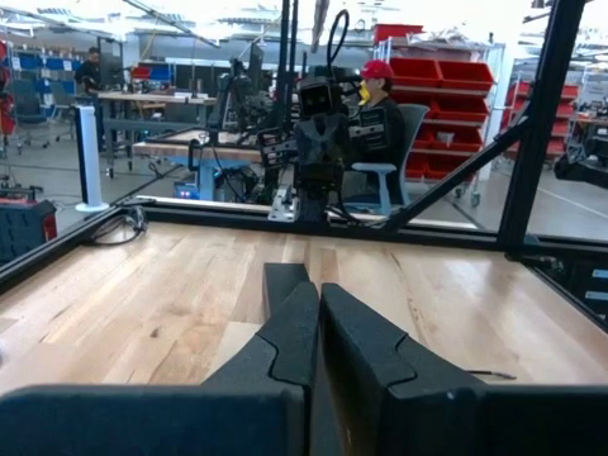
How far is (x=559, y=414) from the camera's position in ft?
0.116

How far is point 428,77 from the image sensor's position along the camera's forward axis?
2765 mm

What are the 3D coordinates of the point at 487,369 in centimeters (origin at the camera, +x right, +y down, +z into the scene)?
(18.0, 14.0, 41.0)

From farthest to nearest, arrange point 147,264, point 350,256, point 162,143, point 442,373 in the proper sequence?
point 162,143
point 350,256
point 147,264
point 442,373

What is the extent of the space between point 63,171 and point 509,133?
13.118 feet

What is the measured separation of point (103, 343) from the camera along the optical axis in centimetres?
40.0

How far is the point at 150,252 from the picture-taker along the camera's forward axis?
632 millimetres

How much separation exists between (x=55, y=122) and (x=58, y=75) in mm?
538

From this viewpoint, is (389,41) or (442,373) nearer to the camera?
(442,373)

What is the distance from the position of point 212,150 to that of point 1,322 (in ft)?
4.997

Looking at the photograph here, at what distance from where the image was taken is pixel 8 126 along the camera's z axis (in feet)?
12.658

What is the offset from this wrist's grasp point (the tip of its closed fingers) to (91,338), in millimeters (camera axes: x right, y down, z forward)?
(-222, 93, 298)

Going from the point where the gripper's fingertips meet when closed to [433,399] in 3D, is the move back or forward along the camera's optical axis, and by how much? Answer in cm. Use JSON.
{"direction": "back", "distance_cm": 6.3}

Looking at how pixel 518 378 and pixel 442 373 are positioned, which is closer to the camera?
pixel 442 373

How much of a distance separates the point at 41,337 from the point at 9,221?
108.02 inches

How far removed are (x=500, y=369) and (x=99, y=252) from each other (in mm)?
560

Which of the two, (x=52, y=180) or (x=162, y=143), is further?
(x=52, y=180)

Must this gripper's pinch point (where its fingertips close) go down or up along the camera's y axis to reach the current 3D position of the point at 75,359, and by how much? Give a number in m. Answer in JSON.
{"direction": "down", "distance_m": 0.104}

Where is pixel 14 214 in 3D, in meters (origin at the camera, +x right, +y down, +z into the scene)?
(-1.890, -0.087, 2.567)

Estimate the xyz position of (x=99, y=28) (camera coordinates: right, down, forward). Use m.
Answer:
(-2.026, -1.976, 3.952)

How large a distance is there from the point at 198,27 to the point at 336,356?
11.833 ft

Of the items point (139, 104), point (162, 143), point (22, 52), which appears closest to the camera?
point (162, 143)

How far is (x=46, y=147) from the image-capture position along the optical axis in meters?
4.206

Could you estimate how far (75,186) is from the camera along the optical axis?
3.391 meters

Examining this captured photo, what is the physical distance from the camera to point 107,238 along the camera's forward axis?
26.27 inches

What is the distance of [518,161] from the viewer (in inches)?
28.34

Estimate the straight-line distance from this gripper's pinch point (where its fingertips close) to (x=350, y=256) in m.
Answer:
0.570
